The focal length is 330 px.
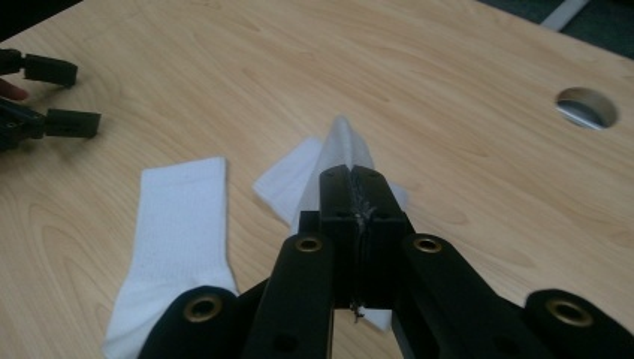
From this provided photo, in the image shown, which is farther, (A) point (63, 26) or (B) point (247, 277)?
(A) point (63, 26)

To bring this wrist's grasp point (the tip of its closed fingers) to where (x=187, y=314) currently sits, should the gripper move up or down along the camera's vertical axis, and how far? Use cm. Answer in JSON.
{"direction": "down", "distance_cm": 1.7}

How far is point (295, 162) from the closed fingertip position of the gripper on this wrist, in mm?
157

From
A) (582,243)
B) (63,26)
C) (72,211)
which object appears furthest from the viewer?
(63,26)

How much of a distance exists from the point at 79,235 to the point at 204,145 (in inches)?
4.73

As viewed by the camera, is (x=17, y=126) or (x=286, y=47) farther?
(x=286, y=47)

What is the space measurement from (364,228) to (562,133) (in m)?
0.29

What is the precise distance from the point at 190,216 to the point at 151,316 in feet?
0.25

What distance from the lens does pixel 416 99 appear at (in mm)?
307

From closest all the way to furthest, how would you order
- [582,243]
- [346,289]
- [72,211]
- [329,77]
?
[346,289], [582,243], [72,211], [329,77]

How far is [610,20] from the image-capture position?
1.22 meters

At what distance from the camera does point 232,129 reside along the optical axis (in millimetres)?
302

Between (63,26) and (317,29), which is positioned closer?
(317,29)

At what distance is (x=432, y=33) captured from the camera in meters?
0.35

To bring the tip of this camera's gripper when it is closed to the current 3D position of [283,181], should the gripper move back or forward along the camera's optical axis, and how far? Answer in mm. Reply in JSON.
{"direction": "forward", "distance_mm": 145}

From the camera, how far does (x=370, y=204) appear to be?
0.08m

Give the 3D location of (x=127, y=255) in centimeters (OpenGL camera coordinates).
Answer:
(-14.3, -5.8, -24.5)

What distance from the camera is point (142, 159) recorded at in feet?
0.95

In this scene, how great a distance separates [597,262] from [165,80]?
1.337 feet

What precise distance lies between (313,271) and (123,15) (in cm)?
47.5

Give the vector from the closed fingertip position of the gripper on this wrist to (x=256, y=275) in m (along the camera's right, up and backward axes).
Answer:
(-0.052, -0.063, -0.120)

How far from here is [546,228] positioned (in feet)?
0.78

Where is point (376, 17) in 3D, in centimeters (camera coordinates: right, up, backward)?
(6.9, 18.6, -37.2)

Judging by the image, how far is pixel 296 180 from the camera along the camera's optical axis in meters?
0.26

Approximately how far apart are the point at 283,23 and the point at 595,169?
337 millimetres

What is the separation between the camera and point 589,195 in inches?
9.79

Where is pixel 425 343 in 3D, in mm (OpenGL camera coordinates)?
(22, -33, -65)
